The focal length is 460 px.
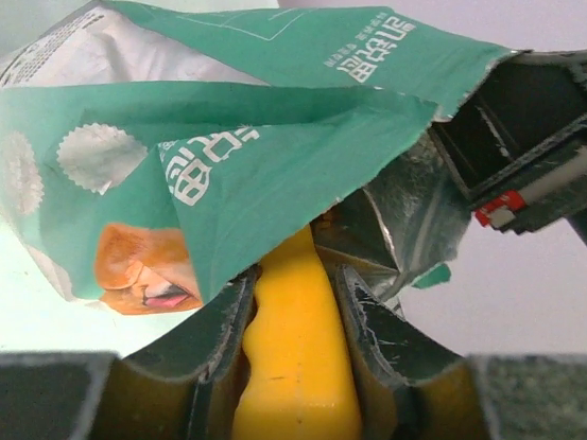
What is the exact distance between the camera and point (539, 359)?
0.034 meters

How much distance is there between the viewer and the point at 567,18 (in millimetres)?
577

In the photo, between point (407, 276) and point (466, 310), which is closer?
point (407, 276)

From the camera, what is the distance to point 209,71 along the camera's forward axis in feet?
0.620

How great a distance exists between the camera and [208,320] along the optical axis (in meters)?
0.094

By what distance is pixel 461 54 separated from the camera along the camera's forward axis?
0.178m

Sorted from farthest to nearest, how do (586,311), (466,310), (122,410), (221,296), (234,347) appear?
(466,310)
(586,311)
(221,296)
(234,347)
(122,410)

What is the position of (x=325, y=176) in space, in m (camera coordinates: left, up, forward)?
(-0.010, 0.013, 0.137)

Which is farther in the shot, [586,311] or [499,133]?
[586,311]

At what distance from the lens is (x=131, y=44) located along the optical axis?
21.4cm

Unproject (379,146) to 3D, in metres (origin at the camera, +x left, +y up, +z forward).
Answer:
(-0.026, 0.022, 0.138)

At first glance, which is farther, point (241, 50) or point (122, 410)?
point (241, 50)

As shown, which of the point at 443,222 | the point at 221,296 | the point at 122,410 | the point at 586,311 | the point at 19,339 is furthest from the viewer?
the point at 586,311

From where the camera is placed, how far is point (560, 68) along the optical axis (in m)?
0.171

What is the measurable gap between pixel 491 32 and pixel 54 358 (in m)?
0.721

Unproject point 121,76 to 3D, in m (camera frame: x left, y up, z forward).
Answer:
(0.078, 0.065, 0.208)

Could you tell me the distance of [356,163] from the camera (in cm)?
13.6

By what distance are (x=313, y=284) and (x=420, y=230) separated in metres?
0.088

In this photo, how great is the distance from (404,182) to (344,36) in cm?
6.6

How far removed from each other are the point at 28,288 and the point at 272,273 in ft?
1.080

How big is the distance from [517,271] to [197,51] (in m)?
0.651

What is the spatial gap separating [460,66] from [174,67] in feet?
0.386

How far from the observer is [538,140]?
18.4 centimetres
